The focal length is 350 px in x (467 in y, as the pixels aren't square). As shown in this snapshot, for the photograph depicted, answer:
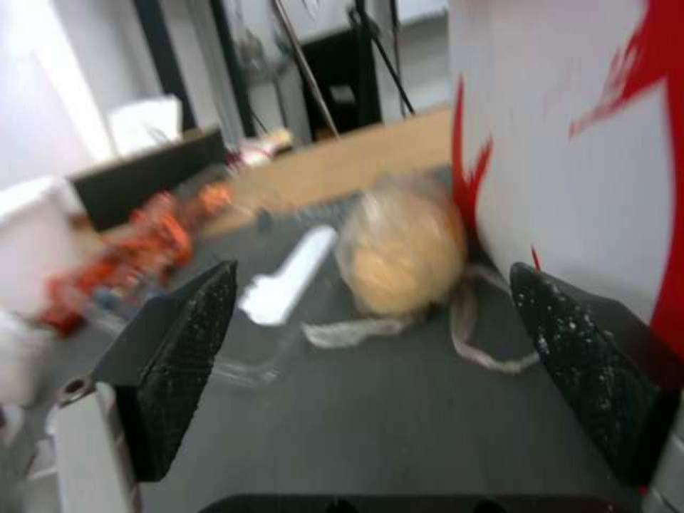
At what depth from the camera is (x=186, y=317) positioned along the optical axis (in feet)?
0.298

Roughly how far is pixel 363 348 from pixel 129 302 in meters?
0.222

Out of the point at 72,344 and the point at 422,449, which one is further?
the point at 72,344

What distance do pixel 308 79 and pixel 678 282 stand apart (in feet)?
8.040

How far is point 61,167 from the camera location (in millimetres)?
620

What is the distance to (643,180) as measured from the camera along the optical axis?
9.5 centimetres

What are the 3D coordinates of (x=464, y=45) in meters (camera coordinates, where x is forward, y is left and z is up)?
(0.194, -0.070, 0.089)

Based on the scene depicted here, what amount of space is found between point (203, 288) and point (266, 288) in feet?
0.703

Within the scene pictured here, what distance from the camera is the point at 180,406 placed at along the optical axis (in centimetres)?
8.7

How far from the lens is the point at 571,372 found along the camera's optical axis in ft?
0.306

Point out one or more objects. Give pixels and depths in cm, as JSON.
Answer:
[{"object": "takeout bag", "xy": [571, 164], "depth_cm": 12.2}]

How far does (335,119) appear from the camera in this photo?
253.9 centimetres

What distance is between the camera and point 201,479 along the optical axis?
0.625 feet

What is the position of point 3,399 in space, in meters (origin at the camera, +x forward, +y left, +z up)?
(0.255, 0.254, -0.082)

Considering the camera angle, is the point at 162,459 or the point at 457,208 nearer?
the point at 162,459

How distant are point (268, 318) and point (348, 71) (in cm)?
236.2

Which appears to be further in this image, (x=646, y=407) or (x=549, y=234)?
(x=549, y=234)

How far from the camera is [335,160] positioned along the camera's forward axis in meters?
0.563
